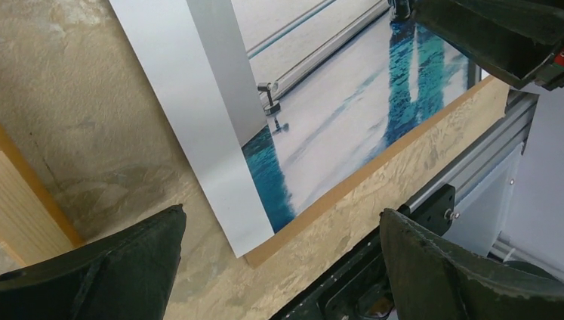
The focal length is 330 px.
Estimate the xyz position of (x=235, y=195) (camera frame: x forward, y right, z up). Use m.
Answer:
(0.179, -0.025, -0.019)

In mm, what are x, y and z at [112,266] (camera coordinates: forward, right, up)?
(90, -46, -29)

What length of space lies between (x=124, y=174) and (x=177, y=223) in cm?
3.4

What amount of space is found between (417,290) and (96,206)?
13.3 cm

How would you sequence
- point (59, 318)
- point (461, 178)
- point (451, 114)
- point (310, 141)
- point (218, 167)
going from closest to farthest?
point (59, 318) → point (218, 167) → point (310, 141) → point (451, 114) → point (461, 178)

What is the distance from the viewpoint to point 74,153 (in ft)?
0.432

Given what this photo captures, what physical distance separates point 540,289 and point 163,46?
14.1 centimetres

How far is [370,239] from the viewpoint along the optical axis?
29.6 cm

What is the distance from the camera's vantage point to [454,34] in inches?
7.74

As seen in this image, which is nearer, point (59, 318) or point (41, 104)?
point (59, 318)

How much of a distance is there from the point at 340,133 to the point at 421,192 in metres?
0.162

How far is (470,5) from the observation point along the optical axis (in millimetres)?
158

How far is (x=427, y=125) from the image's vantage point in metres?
0.272

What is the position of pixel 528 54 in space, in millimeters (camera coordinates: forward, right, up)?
(178, 143, 61)

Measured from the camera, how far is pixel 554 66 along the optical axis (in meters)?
0.162

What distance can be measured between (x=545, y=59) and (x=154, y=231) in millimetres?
205

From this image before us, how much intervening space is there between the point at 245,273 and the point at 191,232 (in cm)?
5.6

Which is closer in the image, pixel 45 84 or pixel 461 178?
pixel 45 84

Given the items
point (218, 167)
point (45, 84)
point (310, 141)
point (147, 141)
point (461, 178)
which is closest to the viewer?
point (45, 84)

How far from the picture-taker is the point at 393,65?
220 millimetres

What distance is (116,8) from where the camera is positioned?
4.74 inches

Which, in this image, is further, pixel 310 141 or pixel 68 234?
pixel 310 141

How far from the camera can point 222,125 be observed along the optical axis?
161 millimetres
